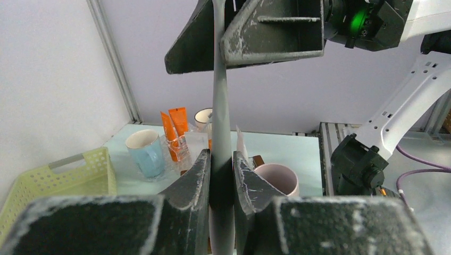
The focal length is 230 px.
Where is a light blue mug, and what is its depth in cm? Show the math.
Pixel: (143, 144)
Endpoints: (138, 131), (157, 175)
Span in pixels = √((157 - 138)² + (175 - 131)²) = 48 px
Actual span ≈ 12.7 cm
Depth = focal length × actual span / span in pixels = 230 × 12.7 / 48 = 60.9 cm
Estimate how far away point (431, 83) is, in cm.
37.0
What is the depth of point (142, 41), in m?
0.774
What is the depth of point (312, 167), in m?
0.600
